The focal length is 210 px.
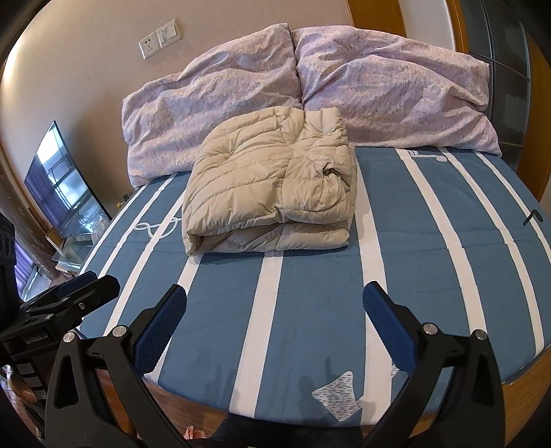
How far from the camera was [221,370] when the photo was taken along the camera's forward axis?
0.613 ft

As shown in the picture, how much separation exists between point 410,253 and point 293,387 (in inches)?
8.28

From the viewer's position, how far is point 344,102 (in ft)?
1.354

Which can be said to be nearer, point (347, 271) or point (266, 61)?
point (347, 271)

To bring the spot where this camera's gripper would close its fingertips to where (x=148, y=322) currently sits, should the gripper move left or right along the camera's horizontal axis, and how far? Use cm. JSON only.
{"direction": "left", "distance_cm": 5.5}

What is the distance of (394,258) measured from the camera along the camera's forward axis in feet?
0.771

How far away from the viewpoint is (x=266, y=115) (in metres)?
0.375

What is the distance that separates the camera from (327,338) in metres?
0.191

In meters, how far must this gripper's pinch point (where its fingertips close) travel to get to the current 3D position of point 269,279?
0.138

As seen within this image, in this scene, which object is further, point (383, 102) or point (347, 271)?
point (383, 102)

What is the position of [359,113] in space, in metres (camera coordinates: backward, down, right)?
(-0.415, -0.254, 0.194)

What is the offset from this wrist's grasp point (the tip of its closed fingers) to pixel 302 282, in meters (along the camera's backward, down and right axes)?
(-0.120, 0.034, 0.032)

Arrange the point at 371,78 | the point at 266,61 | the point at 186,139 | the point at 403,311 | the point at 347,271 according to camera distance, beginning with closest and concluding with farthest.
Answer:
the point at 403,311 → the point at 347,271 → the point at 371,78 → the point at 266,61 → the point at 186,139

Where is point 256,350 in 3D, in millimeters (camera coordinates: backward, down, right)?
(-198, 137, -20)

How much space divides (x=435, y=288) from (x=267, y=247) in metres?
0.224

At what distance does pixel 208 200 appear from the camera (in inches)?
10.83

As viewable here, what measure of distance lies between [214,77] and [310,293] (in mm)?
545

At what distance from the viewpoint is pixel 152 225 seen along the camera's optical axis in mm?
430

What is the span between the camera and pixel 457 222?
0.780ft

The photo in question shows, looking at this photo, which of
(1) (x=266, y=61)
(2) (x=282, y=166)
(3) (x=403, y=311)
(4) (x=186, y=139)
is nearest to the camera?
(3) (x=403, y=311)

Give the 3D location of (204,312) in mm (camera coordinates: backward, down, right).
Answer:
(-247, 115, -92)

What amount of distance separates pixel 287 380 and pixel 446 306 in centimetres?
19.1

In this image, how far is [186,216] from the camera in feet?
1.009

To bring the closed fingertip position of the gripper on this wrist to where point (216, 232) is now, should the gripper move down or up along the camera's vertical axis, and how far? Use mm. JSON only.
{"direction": "up", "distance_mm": 25}

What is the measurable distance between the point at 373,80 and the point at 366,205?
11.79 inches

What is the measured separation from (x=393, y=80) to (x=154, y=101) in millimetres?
666

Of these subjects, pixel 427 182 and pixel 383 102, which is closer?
pixel 427 182
